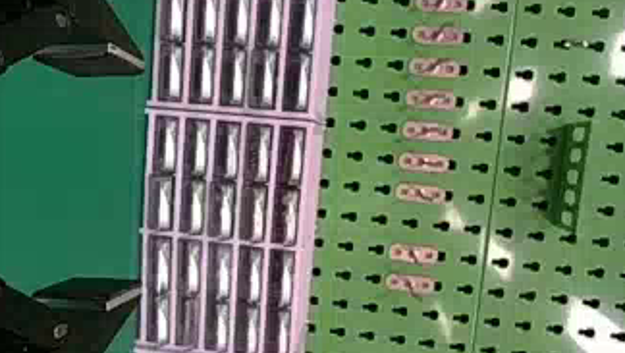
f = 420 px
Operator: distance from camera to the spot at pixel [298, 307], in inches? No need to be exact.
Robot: 23
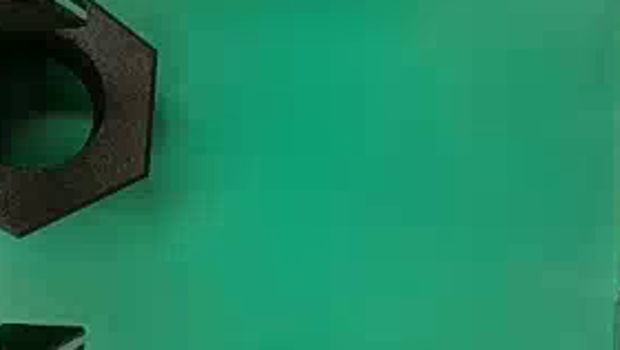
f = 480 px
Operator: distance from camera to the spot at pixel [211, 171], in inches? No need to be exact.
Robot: 13
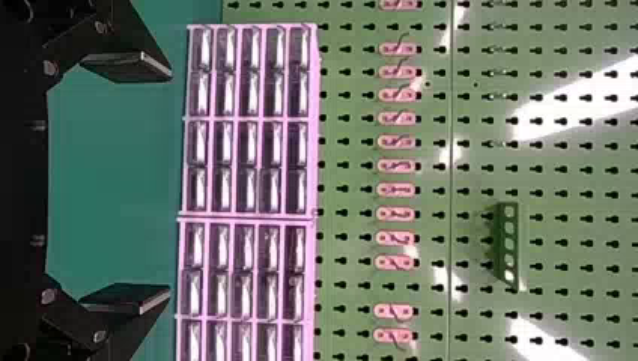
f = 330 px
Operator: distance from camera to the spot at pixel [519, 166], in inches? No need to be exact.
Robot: 26
